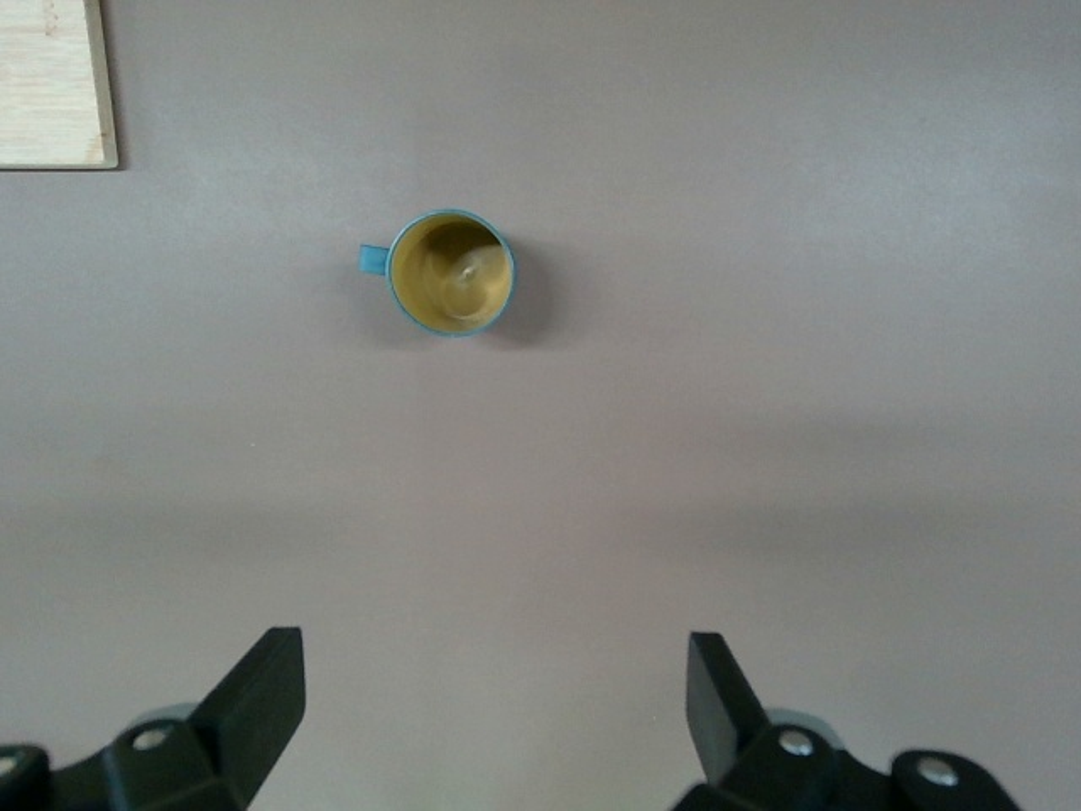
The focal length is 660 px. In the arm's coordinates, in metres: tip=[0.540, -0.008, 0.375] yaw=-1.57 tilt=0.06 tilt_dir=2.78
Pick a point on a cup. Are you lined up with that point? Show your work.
Cup: pixel (451, 272)
Where the gripper would land: (536, 401)
Gap right in the image: about -0.065 m
Gap up in the image: about 0.104 m
Image right, in the arm's axes = (cos(yaw), sin(yaw)) = (cos(-1.57), sin(-1.57)) = (0.001, -1.000)
Image up, in the arm's axes = (-sin(yaw), cos(yaw)) = (1.000, 0.001)
Move = gap right * image right + gap up * image up = -0.065 * (0.001, -1.000) + 0.104 * (1.000, 0.001) = (0.104, 0.065) m
New position = tip + move = (0.540, -0.008) + (0.104, 0.065) = (0.644, 0.057) m
Length of the move = sqrt(0.104^2 + 0.065^2) = 0.123 m
Lined up (within 0.02 m)? 0.123 >= 0.02, so no
